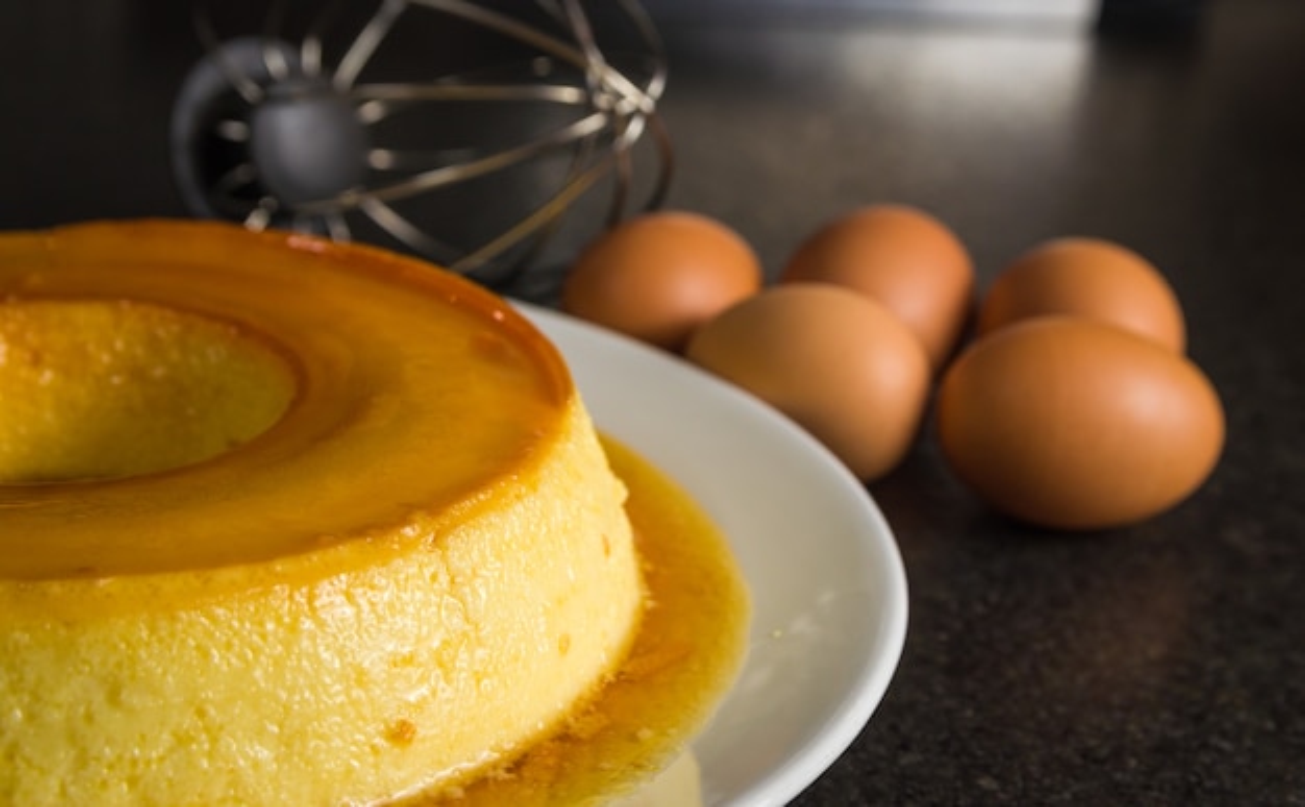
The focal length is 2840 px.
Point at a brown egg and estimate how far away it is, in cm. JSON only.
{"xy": [1078, 424], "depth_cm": 54.0}
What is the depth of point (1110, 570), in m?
0.558
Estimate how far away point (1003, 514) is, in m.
0.570
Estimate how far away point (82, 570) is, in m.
0.413
